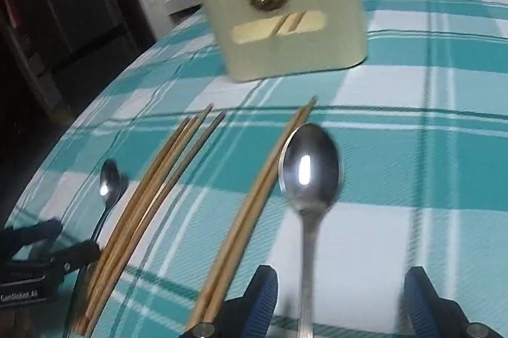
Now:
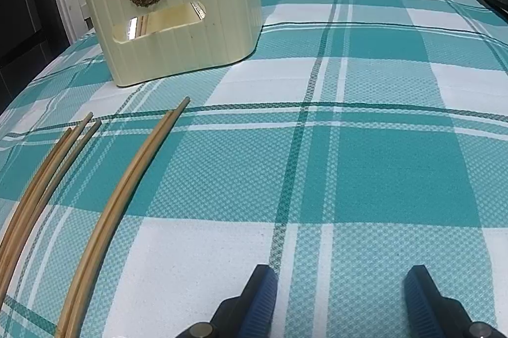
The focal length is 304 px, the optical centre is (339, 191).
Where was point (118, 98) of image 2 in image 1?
[238, 92]
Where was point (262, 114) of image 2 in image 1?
[388, 116]
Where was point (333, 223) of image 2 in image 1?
[458, 209]
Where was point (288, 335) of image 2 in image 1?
hidden
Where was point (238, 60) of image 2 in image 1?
[354, 64]
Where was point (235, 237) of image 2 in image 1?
[381, 217]
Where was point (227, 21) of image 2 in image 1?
[345, 30]
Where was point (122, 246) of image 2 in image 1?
[271, 222]
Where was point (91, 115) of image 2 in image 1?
[212, 106]
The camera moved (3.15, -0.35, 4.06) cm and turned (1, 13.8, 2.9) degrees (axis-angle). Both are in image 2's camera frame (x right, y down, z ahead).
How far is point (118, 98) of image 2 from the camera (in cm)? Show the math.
Same point in image 1: (238, 92)
Lens distortion: too large to triangulate
Estimated depth ≈ 22.4 cm
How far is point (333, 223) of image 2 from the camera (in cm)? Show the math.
Same point in image 1: (458, 209)
Lens distortion: too large to triangulate
Estimated depth ≈ 14.1 cm
